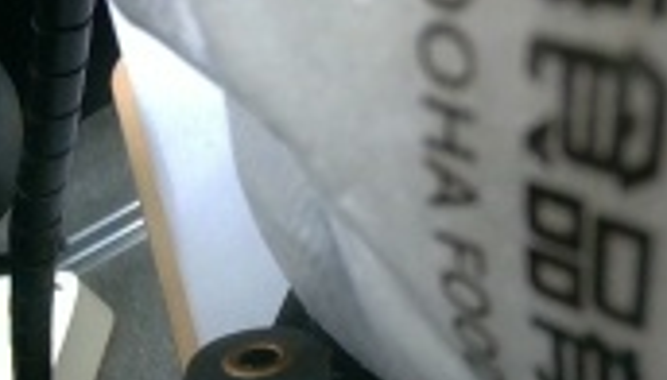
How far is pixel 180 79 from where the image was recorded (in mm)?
328

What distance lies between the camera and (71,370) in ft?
3.719

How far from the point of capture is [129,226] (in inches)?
51.69

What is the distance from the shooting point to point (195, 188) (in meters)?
0.288

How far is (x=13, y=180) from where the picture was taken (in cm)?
24.8

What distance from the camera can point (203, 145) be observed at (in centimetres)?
30.0
